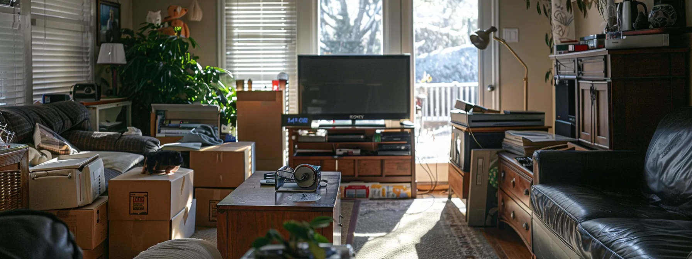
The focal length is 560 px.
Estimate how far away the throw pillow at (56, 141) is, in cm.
329.1
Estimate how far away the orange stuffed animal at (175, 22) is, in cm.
497.7
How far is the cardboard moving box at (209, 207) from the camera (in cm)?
376.6
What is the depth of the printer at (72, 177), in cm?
273.6
